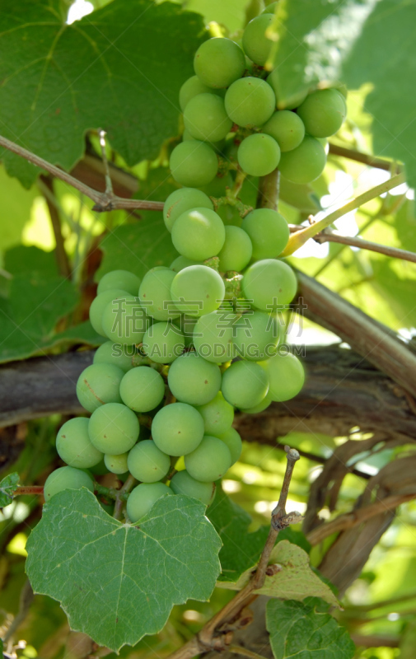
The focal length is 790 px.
Quick check: how far is the grape bunch at (x=201, y=294) from the green grape at (x=114, y=428)?
a. 1.4 cm b. 4.9 cm c. 9.0 cm d. 2.6 cm
Answer: b
Depth estimate for the grape bunch, please.
a. 23.5 cm b. 37.4 cm
Answer: a
Measure how much further back the spot at pixel (x=170, y=19) is relative to the single green grape at (x=269, y=284).
a. 17.7 cm b. 8.8 cm c. 4.4 cm
Answer: b
Estimate how far from the lens the spot at pixel (x=366, y=70) is.
a. 76.4 cm b. 20.5 cm c. 39.6 cm d. 10.6 cm
Answer: b
Could you figure out which of the spot at pixel (x=53, y=97) and the grape leaf at (x=122, y=564) is farther away?
a. the grape leaf at (x=122, y=564) b. the spot at pixel (x=53, y=97)
Answer: b
Which is closer: the spot at pixel (x=48, y=105), the green grape at (x=114, y=428)?
a. the spot at pixel (x=48, y=105) b. the green grape at (x=114, y=428)
Answer: b
